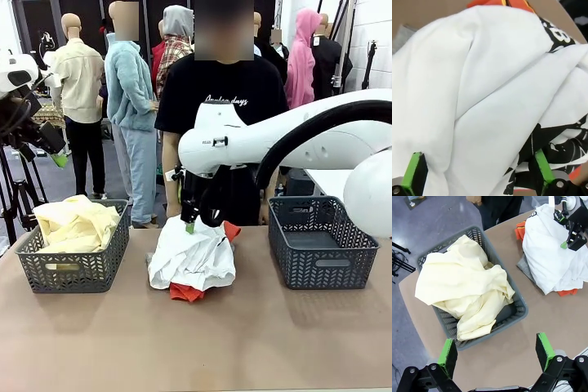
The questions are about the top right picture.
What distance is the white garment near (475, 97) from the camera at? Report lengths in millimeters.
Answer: The depth is 120mm.
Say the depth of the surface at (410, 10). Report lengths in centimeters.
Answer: 21.1cm from the camera.
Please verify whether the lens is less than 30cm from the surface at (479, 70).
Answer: yes
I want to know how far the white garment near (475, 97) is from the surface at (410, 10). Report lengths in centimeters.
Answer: Close to 17.6cm.
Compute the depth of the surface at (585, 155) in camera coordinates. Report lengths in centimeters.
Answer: Approximately 12.9cm.
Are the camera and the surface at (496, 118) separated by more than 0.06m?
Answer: yes
